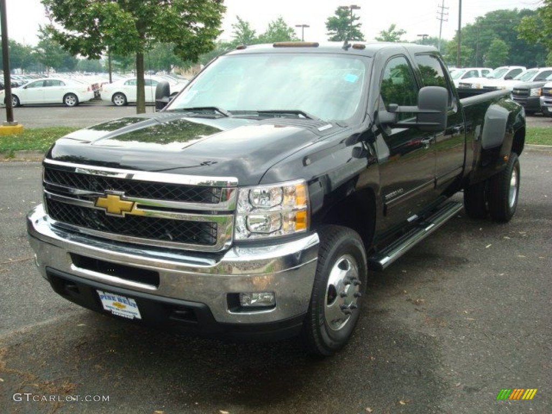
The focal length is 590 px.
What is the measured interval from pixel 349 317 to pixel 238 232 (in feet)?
3.64

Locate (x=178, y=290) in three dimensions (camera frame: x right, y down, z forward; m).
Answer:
(-0.50, 0.43, 3.03)

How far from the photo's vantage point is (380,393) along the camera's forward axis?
10.8 feet

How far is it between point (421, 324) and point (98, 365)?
7.18ft

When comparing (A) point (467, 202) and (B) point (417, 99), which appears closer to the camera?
(B) point (417, 99)

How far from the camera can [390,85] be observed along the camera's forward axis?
4.52 meters

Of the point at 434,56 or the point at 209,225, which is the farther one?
the point at 434,56

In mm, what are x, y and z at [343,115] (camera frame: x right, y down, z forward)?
(465, -632, 4074)

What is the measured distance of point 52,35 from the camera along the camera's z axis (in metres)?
16.0

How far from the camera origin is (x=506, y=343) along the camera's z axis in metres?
3.88

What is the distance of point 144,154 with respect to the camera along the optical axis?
3188 millimetres

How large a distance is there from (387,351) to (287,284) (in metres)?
1.12

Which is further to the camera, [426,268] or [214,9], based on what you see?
[214,9]

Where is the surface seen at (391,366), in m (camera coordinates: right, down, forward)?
(0.69, 0.96, 3.57)

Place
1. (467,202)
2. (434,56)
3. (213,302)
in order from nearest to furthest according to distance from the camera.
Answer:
(213,302), (434,56), (467,202)

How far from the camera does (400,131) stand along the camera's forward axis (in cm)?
437

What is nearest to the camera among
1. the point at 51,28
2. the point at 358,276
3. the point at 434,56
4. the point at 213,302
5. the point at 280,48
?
the point at 213,302

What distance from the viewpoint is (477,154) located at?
19.8 feet

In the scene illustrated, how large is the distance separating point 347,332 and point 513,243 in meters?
3.18

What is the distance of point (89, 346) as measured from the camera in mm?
3828

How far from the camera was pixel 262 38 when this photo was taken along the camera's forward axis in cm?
5812

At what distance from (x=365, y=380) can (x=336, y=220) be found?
1042 mm

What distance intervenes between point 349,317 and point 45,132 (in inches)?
514
